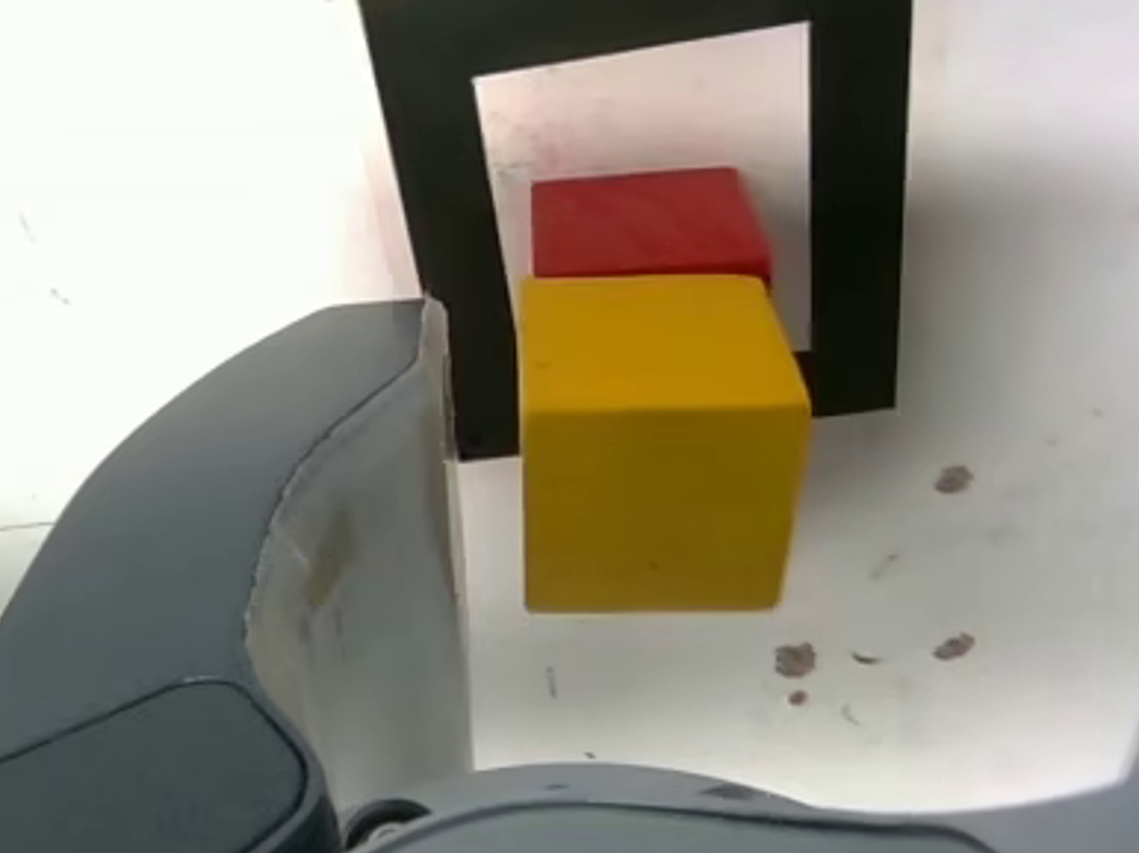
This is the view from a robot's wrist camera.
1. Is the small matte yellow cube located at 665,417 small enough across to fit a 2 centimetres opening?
No
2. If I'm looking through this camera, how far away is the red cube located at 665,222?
Close to 20.6 centimetres.
